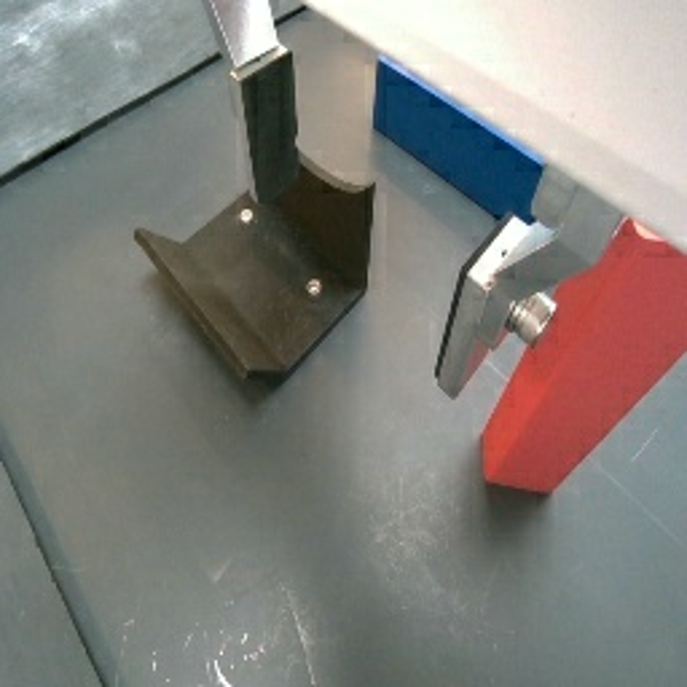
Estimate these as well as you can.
Operator: What's the straight distance from point (513, 167) over to point (288, 374) (inches)? No need to be exact.
Robot: 8 inches
Operator: How far would I have to move to get from point (52, 181) to point (245, 390) in a straight line (inches)? No need to be exact.
Robot: 9 inches
Operator: Judge whether point (245, 390) lies more than 20 inches away from the camera.
Robot: nope
Operator: Please report the distance between the lens and point (275, 556). Measure in inches. No need to be exact.
Robot: 9 inches
Operator: Camera-to-point (336, 527) range (inches)? No need to be exact.
Robot: 9 inches
